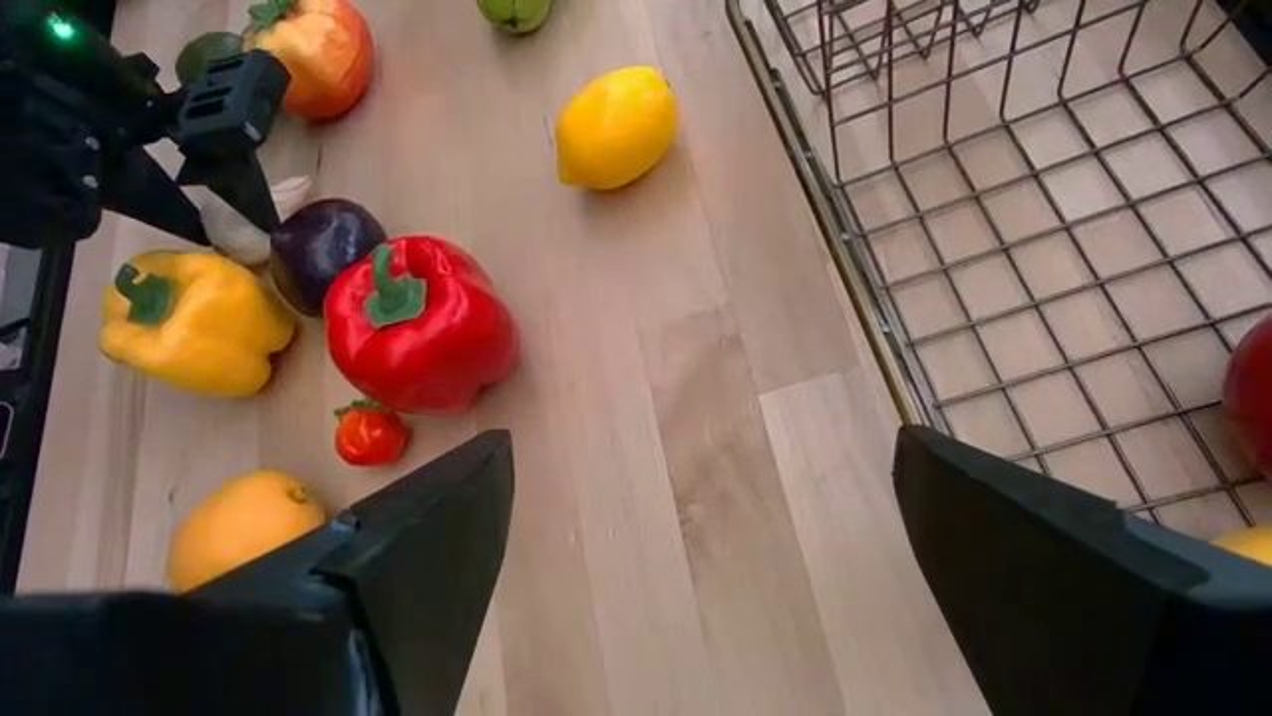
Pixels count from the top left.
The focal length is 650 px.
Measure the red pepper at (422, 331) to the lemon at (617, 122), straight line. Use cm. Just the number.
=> 13.8
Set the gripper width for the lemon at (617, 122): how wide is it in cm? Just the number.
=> 5.9
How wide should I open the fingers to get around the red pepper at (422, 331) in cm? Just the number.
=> 7.5
